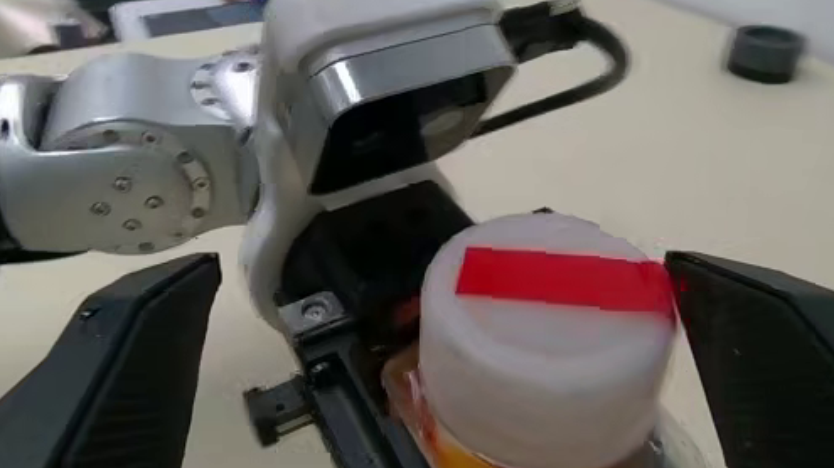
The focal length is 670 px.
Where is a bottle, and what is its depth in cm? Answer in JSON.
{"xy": [528, 386], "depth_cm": 9.2}
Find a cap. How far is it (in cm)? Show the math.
Position in the image: (546, 315)
Opposite edges: (421, 319), (666, 369)
Span in pixels = sqrt((666 - 421)^2 + (369 - 319)^2) = 250 px
Physical span ≈ 3.6 cm
Depth = focal length * physical span / span in pixels = 670 * 3.6 / 250 = 9.6 cm
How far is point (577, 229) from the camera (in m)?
0.111
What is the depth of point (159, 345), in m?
0.078
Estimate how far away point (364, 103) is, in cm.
11.7
